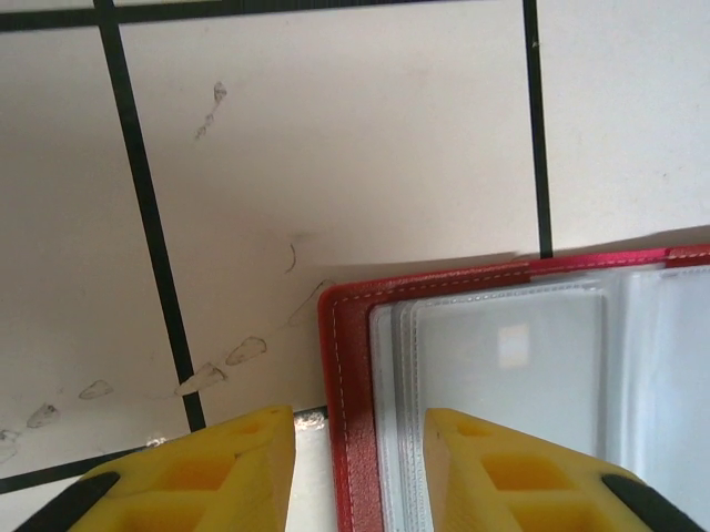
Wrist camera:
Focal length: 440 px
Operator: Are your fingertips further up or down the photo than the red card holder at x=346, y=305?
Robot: down
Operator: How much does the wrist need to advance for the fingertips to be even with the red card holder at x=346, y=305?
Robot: 2.5 cm
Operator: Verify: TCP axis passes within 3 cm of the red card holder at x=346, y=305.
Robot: yep
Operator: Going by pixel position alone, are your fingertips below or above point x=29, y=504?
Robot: above
